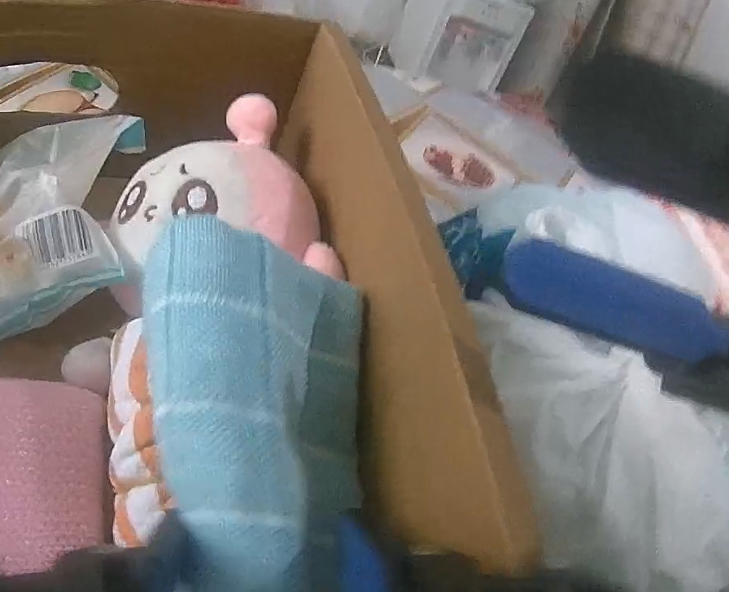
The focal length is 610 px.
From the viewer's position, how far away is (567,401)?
225mm

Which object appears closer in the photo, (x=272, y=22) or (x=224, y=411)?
(x=224, y=411)

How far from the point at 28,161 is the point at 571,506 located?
0.301m

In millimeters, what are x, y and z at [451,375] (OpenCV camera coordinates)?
(23, 21, 162)

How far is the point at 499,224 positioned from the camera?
28.0 centimetres

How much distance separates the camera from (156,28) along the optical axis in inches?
12.20

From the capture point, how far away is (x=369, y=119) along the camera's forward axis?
248 mm

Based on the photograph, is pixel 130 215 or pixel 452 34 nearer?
pixel 130 215

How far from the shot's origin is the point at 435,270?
0.186 metres

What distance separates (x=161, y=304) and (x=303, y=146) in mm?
167

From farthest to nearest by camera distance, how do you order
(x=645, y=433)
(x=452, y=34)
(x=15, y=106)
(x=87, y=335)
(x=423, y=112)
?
(x=452, y=34)
(x=423, y=112)
(x=15, y=106)
(x=87, y=335)
(x=645, y=433)

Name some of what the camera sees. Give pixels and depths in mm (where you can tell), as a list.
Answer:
- rolled light-blue checked cloth [250, 396]: 152 mm
- brown cardboard box [421, 282]: 187 mm
- pink plush toy [209, 201]

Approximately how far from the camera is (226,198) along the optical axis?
0.238m

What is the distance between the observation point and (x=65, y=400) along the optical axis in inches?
8.88

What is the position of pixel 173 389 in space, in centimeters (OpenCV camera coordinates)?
(-4.8, 2.3, 15.0)

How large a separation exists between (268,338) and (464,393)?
0.178 ft

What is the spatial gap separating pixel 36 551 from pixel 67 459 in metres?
0.039

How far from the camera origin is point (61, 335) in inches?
9.98
